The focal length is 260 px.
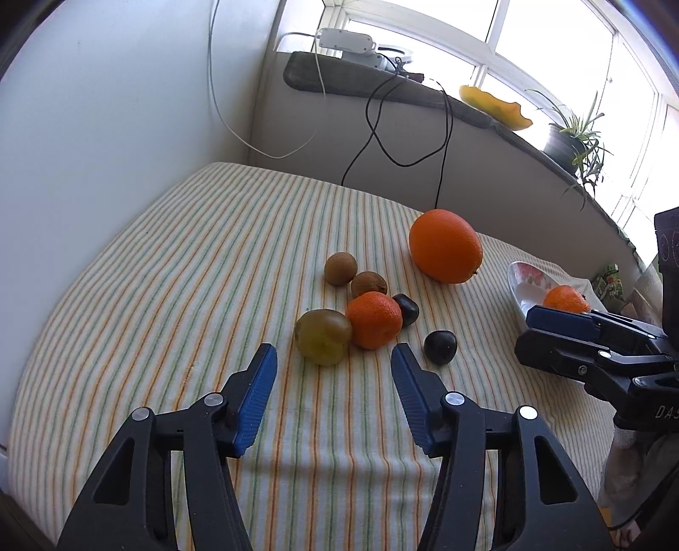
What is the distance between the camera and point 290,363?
143 mm

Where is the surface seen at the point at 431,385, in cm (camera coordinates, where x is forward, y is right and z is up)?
(8.5, 3.5, -3.7)

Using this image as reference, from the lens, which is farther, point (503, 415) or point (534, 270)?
point (534, 270)

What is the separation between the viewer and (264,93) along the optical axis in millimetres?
393

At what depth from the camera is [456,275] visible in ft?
0.692

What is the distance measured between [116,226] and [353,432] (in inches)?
10.01

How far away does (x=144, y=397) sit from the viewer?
0.329ft

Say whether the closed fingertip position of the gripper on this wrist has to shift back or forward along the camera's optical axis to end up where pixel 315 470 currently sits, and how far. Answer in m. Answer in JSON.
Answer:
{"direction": "back", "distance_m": 0.031}

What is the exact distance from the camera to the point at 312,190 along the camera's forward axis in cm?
30.8

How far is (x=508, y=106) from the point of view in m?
0.347

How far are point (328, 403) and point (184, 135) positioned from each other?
319mm

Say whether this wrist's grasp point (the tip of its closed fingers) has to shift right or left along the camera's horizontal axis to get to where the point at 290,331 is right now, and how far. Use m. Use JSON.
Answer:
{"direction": "left", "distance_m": 0.027}

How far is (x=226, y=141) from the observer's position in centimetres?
35.5

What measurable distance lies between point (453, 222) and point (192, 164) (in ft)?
1.038

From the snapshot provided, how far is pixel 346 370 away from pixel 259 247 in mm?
124

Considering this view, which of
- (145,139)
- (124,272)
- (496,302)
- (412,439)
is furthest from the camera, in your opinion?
(496,302)

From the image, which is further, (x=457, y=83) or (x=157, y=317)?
(x=457, y=83)

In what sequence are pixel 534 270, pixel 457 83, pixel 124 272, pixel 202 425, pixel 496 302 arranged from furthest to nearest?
pixel 457 83 > pixel 534 270 > pixel 496 302 > pixel 124 272 > pixel 202 425

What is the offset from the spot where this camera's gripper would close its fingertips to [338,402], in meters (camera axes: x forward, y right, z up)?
(0.002, 0.002, -0.031)

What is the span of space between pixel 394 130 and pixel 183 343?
18.92 inches

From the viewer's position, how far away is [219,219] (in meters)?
0.224

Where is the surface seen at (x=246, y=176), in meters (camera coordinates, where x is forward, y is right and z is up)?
(0.298, -0.110, 0.134)

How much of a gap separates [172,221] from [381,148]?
0.399 m

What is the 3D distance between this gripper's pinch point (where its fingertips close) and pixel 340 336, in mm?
12

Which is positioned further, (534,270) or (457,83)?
(457,83)

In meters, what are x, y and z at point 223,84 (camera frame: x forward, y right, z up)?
(0.267, -0.158, 0.281)

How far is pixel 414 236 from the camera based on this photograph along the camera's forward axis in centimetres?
22.7
